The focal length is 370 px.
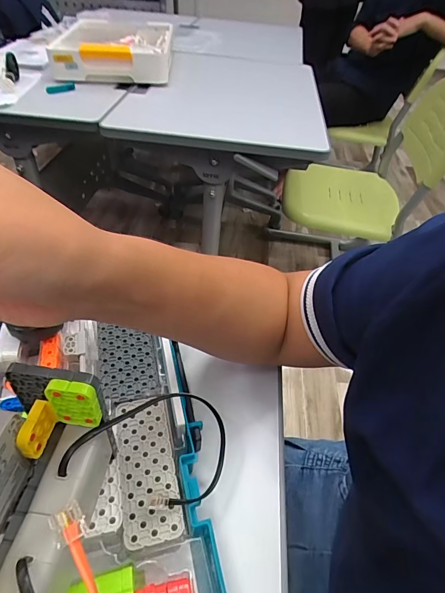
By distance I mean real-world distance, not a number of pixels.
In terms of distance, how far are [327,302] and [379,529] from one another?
0.166m

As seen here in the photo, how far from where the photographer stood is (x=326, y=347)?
0.299 m

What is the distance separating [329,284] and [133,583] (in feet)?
0.767

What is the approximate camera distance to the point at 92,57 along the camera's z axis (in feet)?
2.867

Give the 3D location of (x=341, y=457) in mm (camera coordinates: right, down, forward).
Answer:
(149, 203, 460)

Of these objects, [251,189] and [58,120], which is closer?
[58,120]

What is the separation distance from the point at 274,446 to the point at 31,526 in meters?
0.199

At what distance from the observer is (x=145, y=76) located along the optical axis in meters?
0.920

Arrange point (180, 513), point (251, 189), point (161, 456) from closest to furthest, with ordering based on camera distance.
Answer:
1. point (180, 513)
2. point (161, 456)
3. point (251, 189)

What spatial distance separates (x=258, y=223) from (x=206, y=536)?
143.9 centimetres

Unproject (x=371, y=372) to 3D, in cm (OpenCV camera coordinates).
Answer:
(10.0, 5.1, 24.5)

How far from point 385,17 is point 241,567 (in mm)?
1195

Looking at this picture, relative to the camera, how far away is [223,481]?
0.981ft

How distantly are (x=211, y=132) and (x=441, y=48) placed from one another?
2.805ft

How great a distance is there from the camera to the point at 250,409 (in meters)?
0.341

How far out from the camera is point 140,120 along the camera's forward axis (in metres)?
1.032

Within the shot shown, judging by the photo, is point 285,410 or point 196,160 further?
point 285,410

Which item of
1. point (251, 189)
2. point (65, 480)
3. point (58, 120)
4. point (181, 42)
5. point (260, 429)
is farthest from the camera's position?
point (251, 189)

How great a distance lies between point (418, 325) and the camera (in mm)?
216

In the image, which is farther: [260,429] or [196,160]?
[196,160]

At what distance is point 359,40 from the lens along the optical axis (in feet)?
3.293

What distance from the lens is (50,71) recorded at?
924mm

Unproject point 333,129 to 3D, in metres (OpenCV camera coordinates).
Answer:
(0.408, -0.618, 1.348)
